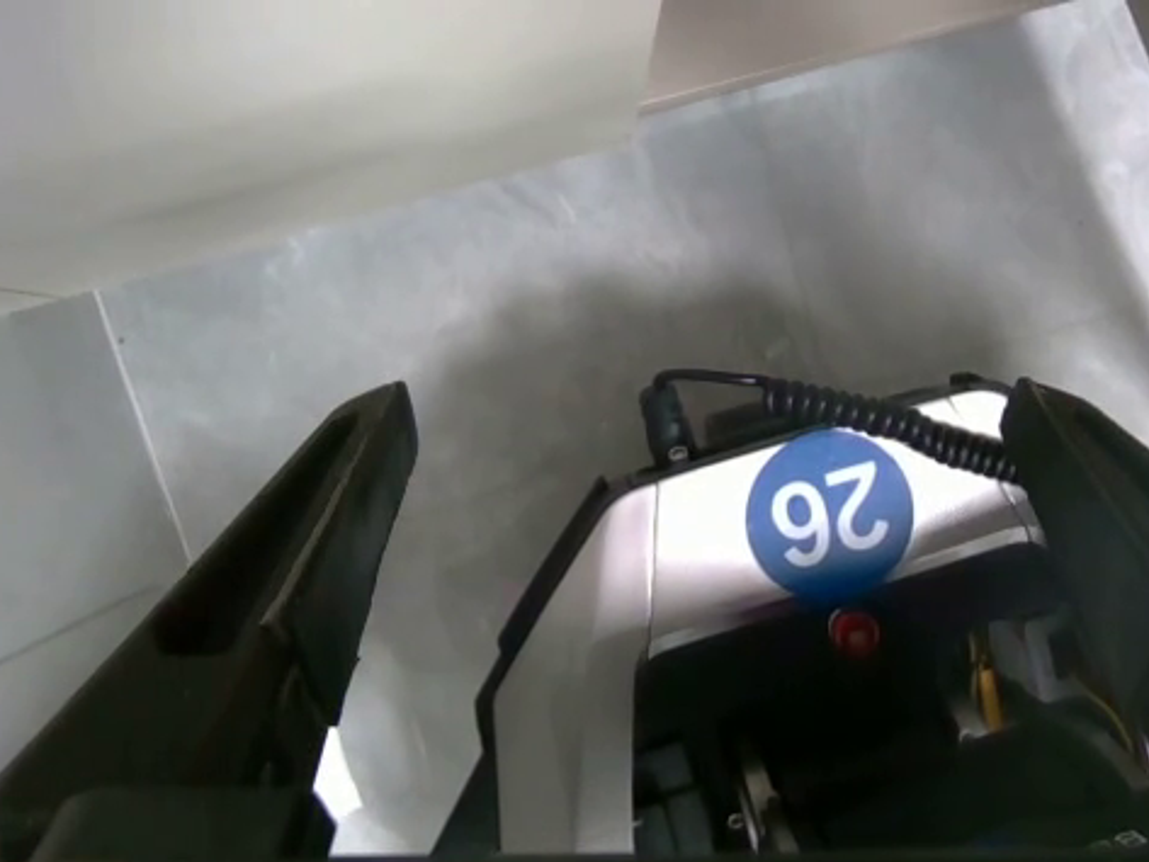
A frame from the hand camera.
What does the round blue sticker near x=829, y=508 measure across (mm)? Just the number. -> 95
